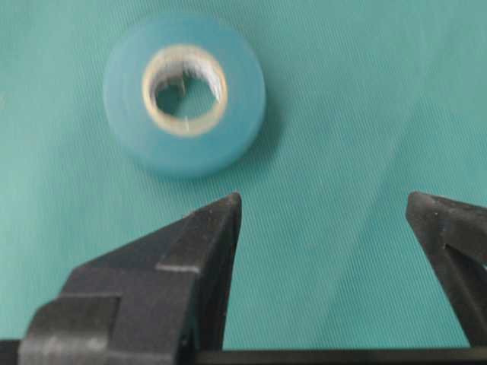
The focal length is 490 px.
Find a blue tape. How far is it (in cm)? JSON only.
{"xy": [175, 155], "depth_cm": 21.4}
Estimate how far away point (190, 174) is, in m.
0.218
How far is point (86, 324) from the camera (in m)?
0.074
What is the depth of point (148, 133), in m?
0.215
